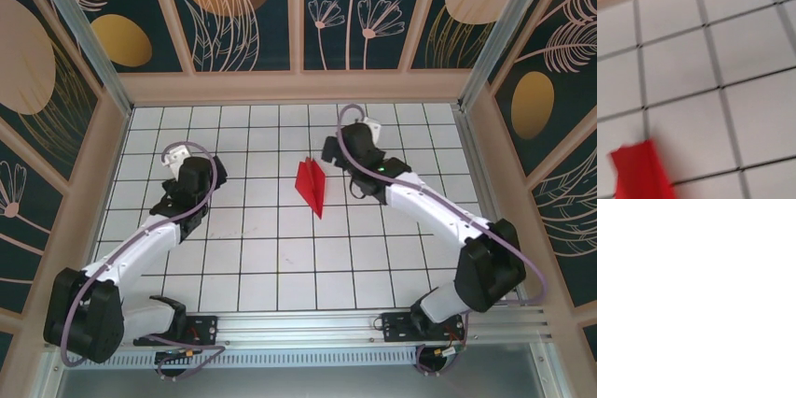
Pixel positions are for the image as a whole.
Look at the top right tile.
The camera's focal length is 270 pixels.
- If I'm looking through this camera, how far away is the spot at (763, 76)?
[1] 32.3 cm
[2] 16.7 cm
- 1
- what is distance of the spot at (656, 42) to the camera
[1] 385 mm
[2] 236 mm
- 1
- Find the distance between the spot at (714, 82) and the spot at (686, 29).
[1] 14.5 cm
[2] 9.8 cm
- 2
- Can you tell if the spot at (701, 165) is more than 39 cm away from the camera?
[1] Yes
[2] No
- 2
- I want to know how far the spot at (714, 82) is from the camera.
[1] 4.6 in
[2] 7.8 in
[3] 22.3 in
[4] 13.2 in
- 4
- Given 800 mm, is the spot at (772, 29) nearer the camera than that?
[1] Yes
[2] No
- 1
